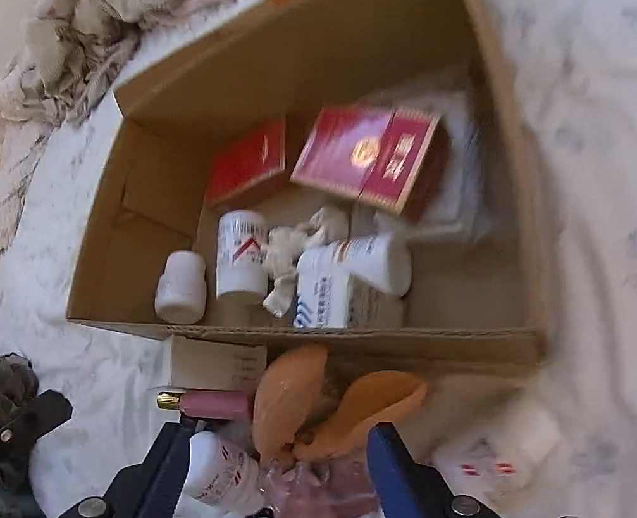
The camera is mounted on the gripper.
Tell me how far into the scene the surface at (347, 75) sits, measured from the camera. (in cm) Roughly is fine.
about 23 cm

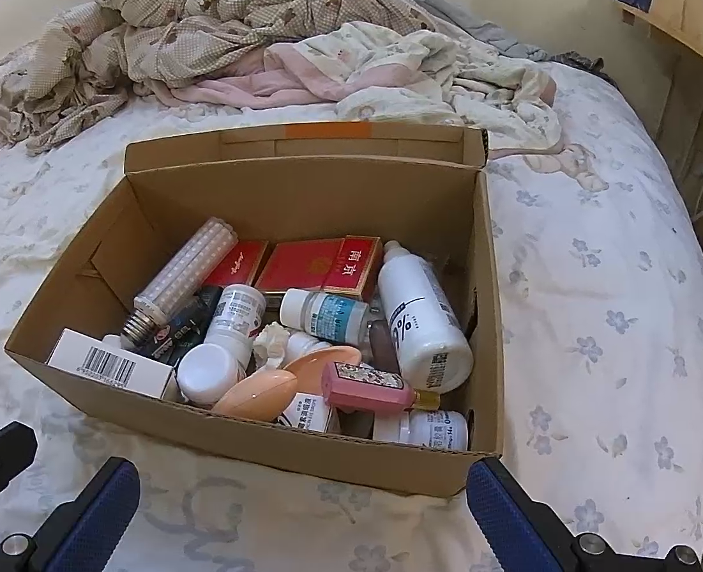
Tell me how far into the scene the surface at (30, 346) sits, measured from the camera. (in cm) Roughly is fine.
about 19 cm

